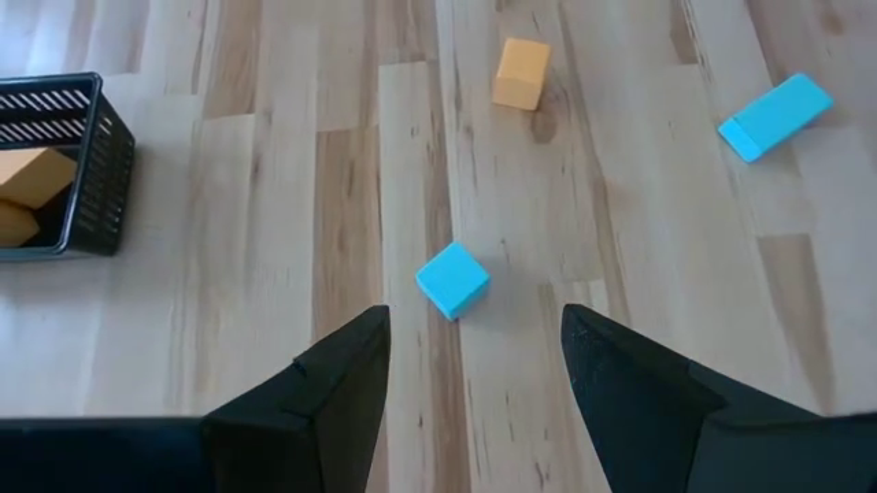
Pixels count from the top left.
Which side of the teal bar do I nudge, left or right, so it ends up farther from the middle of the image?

left

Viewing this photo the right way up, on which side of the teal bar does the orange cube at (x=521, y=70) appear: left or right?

left

